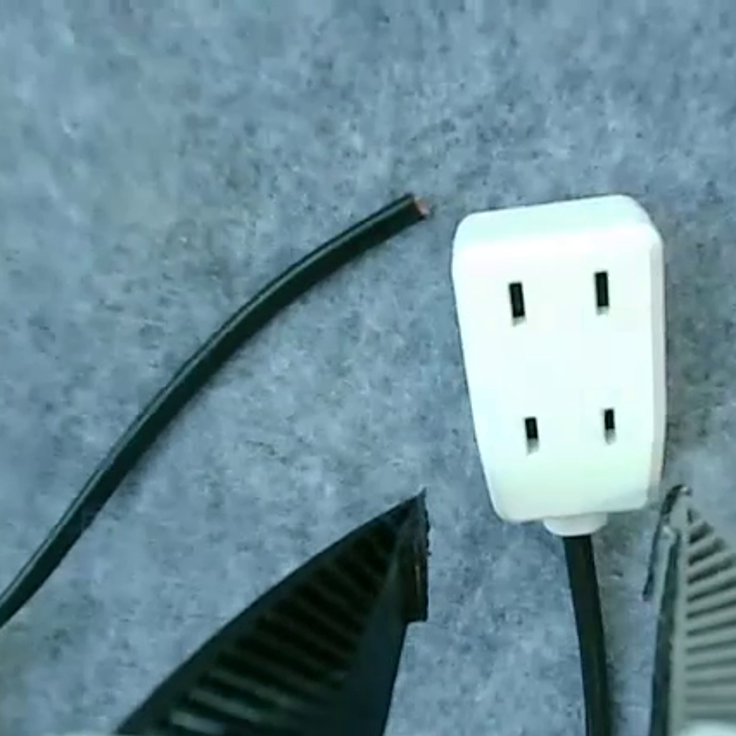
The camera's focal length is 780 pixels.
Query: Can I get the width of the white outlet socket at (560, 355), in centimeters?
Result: Maybe 2.9 cm.
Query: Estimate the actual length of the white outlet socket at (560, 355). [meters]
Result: Around 0.054 m, longest side.
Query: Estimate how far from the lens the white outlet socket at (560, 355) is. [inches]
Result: Close to 4.4 in.
